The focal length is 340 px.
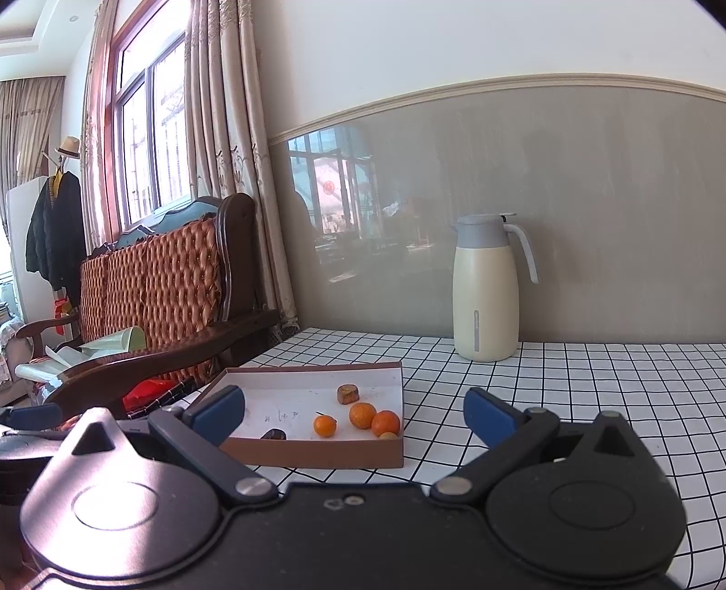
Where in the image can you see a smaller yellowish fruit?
[389, 436]

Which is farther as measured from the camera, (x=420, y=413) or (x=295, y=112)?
(x=295, y=112)

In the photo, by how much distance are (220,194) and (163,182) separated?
774mm

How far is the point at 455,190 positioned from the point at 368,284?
12.40 inches

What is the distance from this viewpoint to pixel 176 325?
903 mm

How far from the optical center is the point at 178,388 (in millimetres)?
787

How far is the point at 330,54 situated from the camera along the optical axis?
74.2cm

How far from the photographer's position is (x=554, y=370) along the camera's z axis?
517 mm

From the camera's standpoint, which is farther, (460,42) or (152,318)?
(152,318)

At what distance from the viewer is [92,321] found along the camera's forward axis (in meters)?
1.384

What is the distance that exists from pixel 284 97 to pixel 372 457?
0.923 m

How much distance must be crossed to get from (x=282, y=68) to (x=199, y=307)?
2.392ft

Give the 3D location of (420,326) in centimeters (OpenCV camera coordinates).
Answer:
(13.6, 7.4, 79.9)

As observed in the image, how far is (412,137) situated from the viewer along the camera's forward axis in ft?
2.290

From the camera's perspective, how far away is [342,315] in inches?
35.56

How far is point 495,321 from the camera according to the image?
0.574 meters

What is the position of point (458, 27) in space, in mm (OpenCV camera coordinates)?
(220, -610, 573)

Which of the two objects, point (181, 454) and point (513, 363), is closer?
point (181, 454)

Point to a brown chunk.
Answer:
(348,394)
